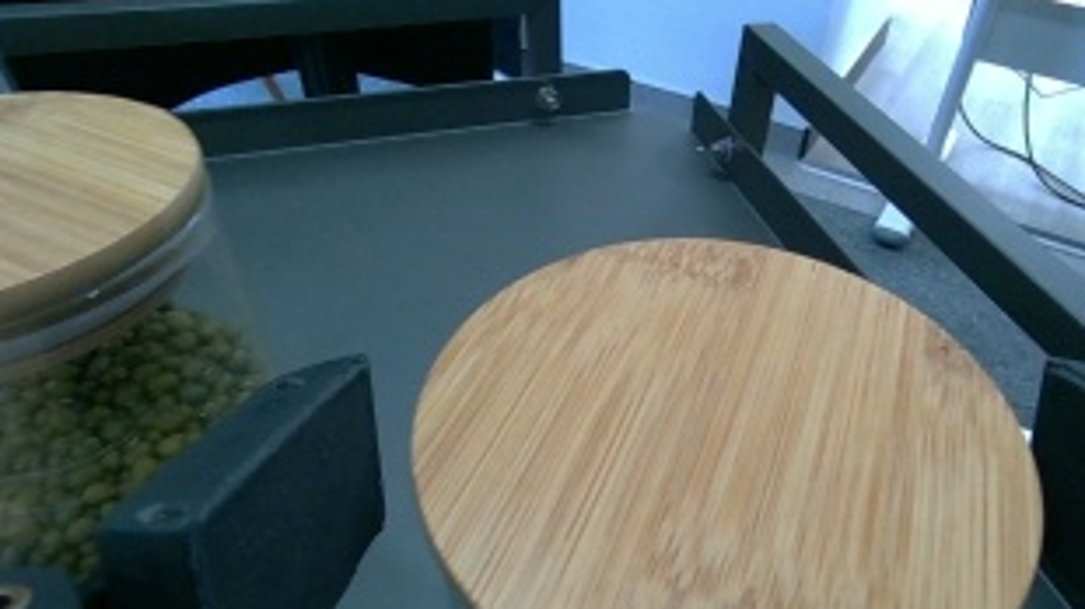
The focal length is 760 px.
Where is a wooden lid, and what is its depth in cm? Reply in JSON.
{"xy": [729, 488], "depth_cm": 7.6}
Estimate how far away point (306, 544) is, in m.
0.079
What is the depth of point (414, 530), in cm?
17.2
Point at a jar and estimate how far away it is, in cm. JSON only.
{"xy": [75, 337], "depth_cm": 10.7}
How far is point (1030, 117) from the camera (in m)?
1.914
